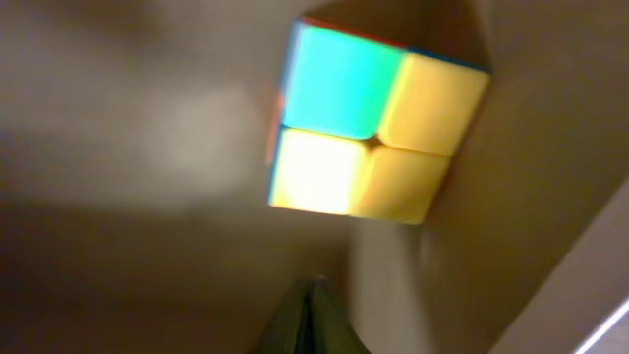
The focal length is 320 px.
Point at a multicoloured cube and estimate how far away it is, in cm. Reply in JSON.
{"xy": [378, 99], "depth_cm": 8.5}
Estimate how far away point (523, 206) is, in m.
0.072
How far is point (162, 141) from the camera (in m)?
0.133
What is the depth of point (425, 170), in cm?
9.9
